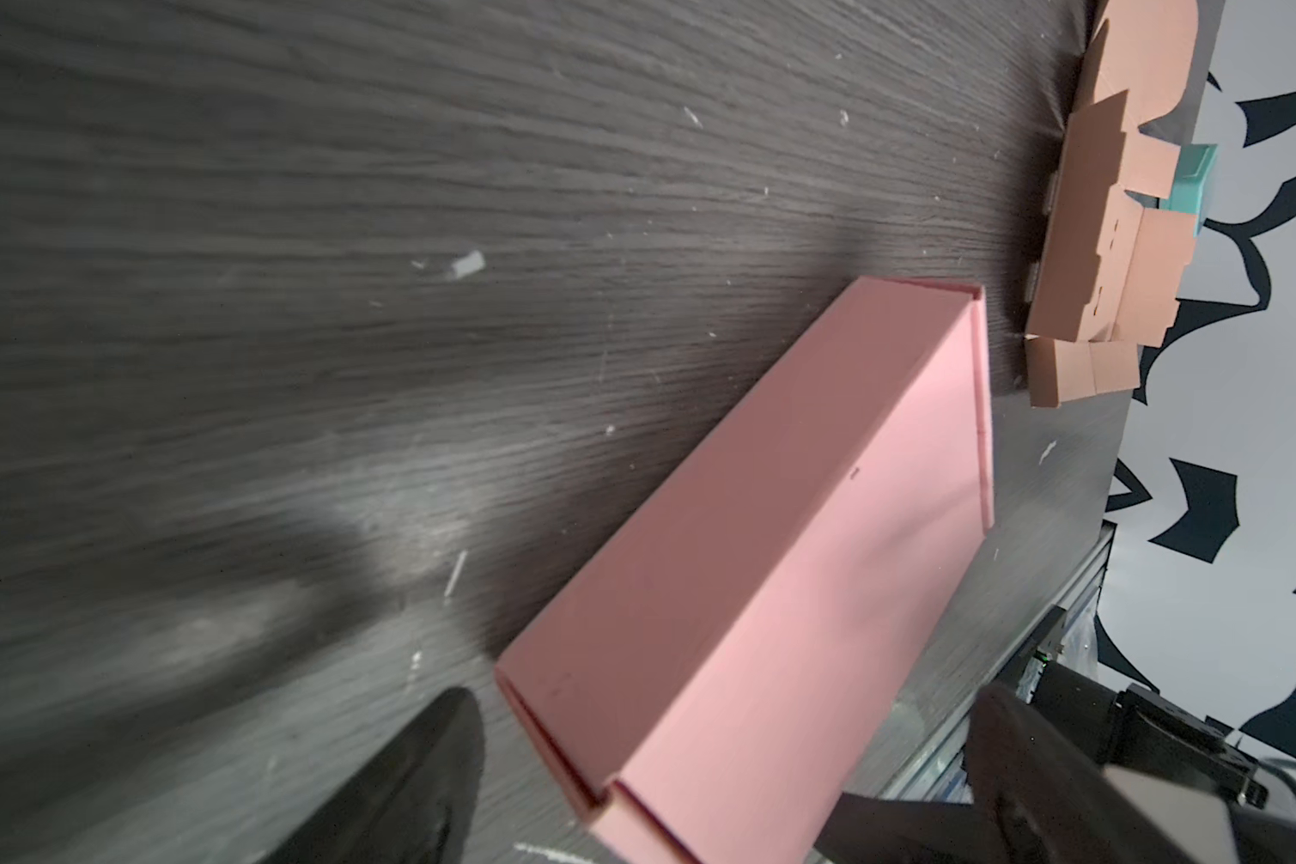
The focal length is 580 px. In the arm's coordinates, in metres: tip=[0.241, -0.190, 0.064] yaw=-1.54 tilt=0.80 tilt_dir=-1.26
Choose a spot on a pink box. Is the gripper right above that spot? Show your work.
Pink box: at (758, 605)
Spot straight below the gripper: (586, 621)
Gap right in the image ≈ 0.025 m
Gap up in the image ≈ 0.003 m
Image right, in the arm's axes = (cos(yaw), sin(yaw)) = (cos(-1.54), sin(-1.54)) = (0.031, -1.000)
Image up, in the arm's axes = (-sin(yaw), cos(yaw)) = (1.000, 0.031)
Move = gap right × image right + gap up × image up = 0.025 × (0.031, -1.000) + 0.003 × (1.000, 0.031) = (0.004, -0.025) m
Goal = tip + move = (0.241, -0.190) + (0.004, -0.025) = (0.245, -0.215) m
Length of the move = √(0.004² + (-0.025)²) = 0.025 m
Lined up (within 0.02 m)? 0.025 ≥ 0.02, so no
